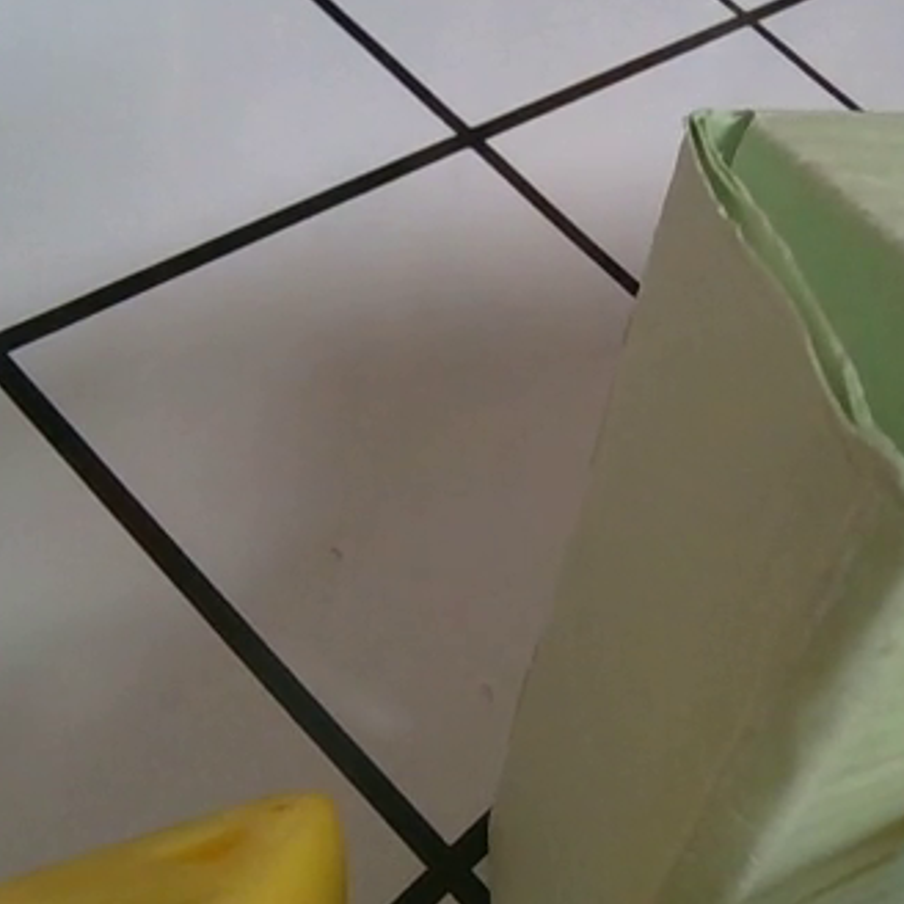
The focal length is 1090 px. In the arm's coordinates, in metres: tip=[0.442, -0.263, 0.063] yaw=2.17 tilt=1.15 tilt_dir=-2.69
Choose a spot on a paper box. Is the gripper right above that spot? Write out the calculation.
Paper box: pixel (861, 461)
Going straight down, the gripper lands at: (631, 849)
Offset right in the image ≈ -0.003 m
Offset up in the image ≈ 0.008 m
Image right, in the arm's axes = (cos(yaw), sin(yaw)) = (cos(2.17), sin(2.17)) = (-0.564, 0.826)
Image up, in the arm's axes = (-sin(yaw), cos(yaw)) = (-0.826, -0.564)
Move = offset right × image right + offset up × image up = -0.003 × (-0.564, 0.826) + 0.008 × (-0.826, -0.564) = (-0.005, -0.007) m
New position = tip + move = (0.442, -0.263) + (-0.005, -0.007) = (0.437, -0.270) m
Distance to move = √((-0.005)² + (-0.007)²) = 0.009 m
Lined up (within 0.02 m)? 0.009 < 0.02, so yes
